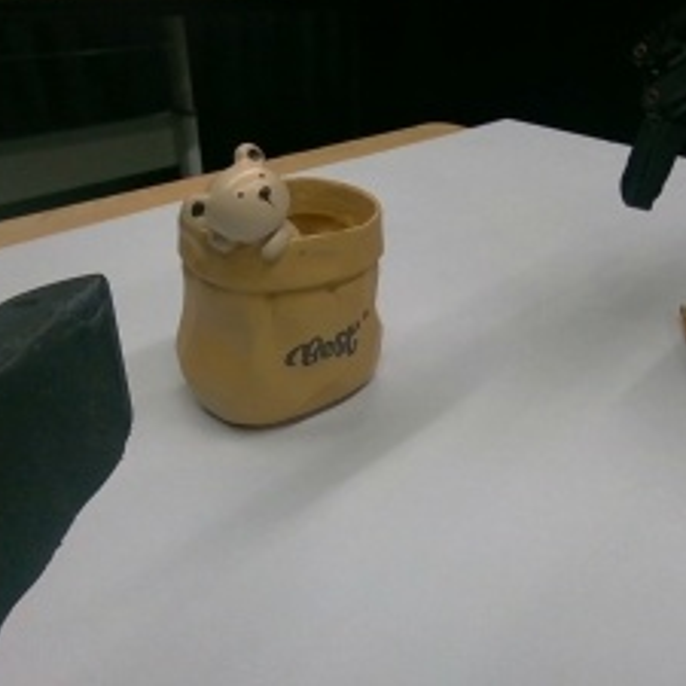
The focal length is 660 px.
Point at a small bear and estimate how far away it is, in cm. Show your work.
Pixel: (242, 208)
Edges: (216, 178), (285, 247)
Size in pixels = √((285 - 216)² + (247 - 178)²) = 98 px
True size ≈ 3.1 cm
Distance from the camera = focal length · true size / size in pixels = 660 · 3.1 / 98 = 20.9 cm
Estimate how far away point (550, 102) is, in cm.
119.2
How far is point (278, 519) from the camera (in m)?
0.218
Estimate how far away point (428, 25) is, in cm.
143.8
